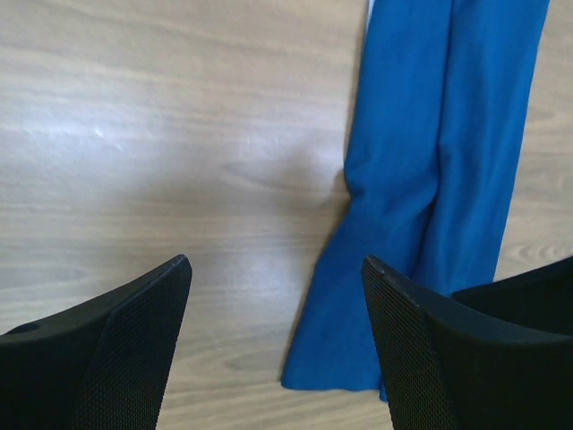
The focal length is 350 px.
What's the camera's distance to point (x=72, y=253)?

0.203 metres

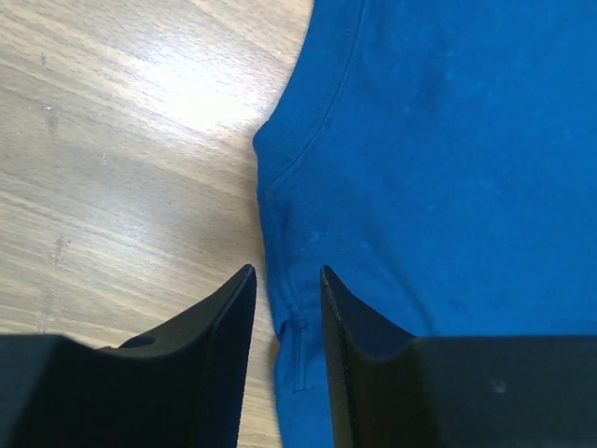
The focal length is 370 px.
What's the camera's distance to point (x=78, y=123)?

0.164 metres

